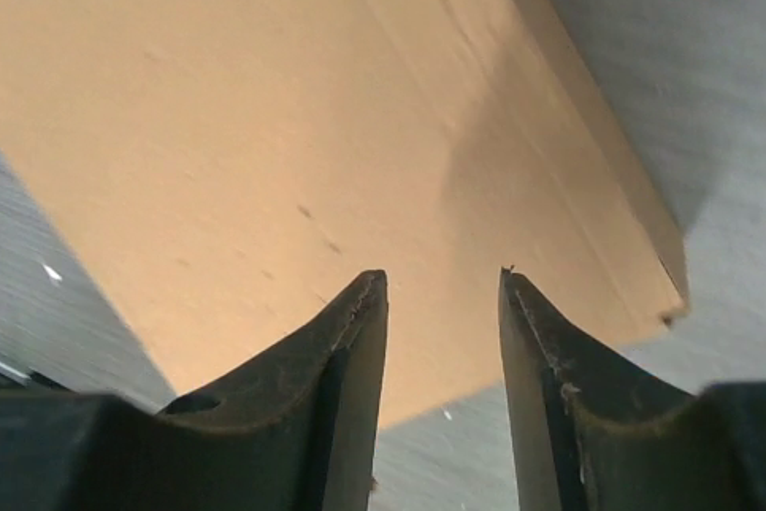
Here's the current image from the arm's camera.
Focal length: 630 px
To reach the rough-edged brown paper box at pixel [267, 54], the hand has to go left.
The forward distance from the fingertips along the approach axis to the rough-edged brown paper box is 7.3 cm.
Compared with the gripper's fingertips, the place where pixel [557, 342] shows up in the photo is lower.
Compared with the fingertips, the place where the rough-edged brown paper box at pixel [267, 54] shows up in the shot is higher.
